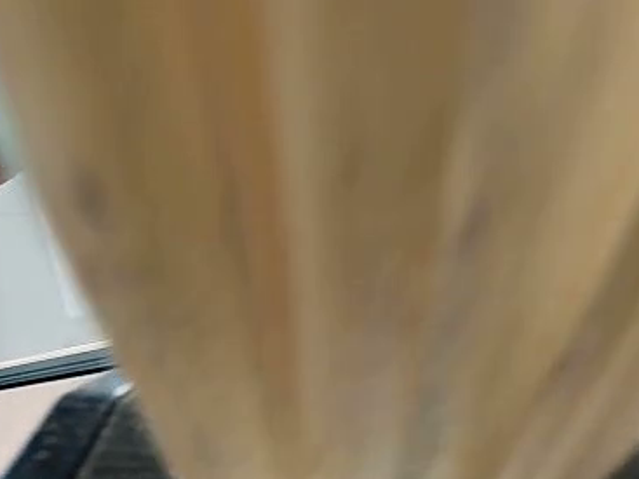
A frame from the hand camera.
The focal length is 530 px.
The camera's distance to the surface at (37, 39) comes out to 2 in.
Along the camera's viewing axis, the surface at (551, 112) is 2 in out.
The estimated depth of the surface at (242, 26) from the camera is 2 in.
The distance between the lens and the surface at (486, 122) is 2 in.
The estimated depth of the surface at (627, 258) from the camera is 2 in.
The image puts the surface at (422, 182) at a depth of 2 in.
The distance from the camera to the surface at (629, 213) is 2 in.
